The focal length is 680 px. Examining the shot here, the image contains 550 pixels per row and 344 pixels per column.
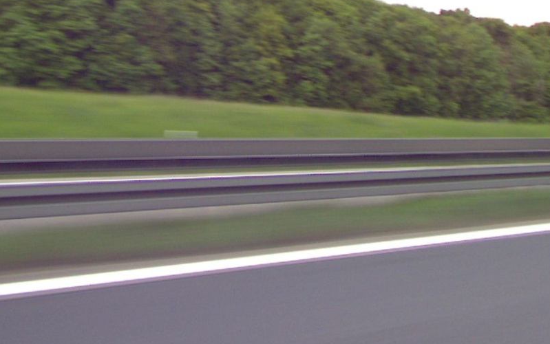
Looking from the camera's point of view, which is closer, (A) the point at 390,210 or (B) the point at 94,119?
(A) the point at 390,210

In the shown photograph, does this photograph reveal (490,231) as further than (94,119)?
No

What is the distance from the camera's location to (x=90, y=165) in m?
9.29

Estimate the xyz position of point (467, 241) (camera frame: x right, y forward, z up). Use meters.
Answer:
(2.22, 8.47, -0.77)

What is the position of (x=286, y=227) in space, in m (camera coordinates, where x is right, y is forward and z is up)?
(0.11, 8.56, -0.66)

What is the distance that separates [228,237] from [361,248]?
4.78 feet

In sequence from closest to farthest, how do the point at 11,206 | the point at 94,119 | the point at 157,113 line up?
the point at 11,206, the point at 94,119, the point at 157,113

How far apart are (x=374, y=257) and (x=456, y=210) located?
3.86 m

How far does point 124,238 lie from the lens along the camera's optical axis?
295 inches

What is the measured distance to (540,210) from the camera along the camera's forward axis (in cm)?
1134

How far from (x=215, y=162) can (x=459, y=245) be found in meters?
3.85

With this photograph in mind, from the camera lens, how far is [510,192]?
12.9 m

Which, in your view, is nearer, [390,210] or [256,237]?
[256,237]

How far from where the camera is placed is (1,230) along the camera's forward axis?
8.33 metres

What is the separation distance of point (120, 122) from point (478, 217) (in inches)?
717

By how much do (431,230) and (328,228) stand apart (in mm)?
1302

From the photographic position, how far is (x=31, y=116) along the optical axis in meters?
24.6

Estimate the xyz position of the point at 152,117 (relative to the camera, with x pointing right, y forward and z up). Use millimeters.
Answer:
(-5060, 27544, 2156)

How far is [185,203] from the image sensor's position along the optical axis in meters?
7.27

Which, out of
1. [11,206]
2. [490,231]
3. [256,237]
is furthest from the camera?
[490,231]

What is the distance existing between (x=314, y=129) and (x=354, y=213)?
74.2 ft

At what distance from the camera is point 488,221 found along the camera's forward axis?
9.98 m

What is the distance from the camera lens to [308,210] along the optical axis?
939 centimetres
